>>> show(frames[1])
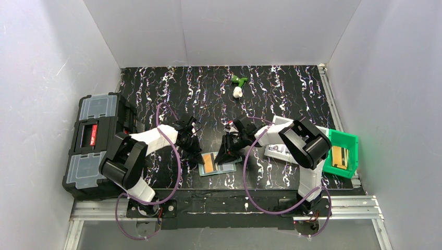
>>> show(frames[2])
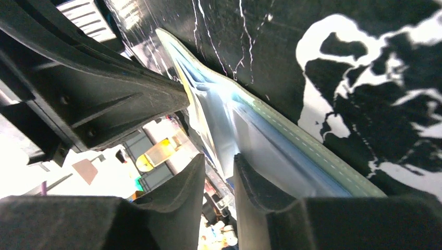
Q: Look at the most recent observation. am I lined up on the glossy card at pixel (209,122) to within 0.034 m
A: Yes
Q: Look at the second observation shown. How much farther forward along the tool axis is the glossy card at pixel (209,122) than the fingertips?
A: About 0.011 m
